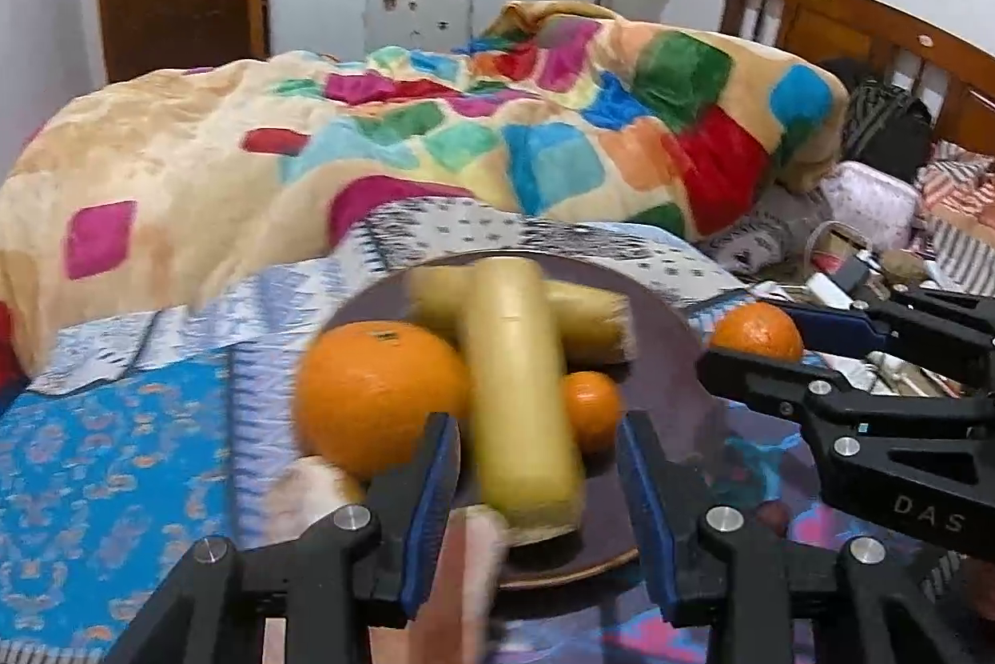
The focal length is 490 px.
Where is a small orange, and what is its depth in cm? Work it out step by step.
Position in the image: (594, 404)
Endpoints: (586, 371), (603, 450)
Size in the image = sqrt((603 - 586)**2 + (450 - 371)**2) = 81 px
Actual size ~ 3.2 cm
Distance = focal length * actual size / size in the image = 490 * 3.2 / 81 = 19.4 cm
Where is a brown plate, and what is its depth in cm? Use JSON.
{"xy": [660, 382], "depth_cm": 22.9}
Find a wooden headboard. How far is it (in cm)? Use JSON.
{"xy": [811, 21], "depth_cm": 112.2}
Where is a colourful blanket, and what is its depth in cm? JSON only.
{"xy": [163, 187], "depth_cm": 38.6}
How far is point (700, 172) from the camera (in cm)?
57.7
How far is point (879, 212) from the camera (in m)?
0.746
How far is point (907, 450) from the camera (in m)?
0.093
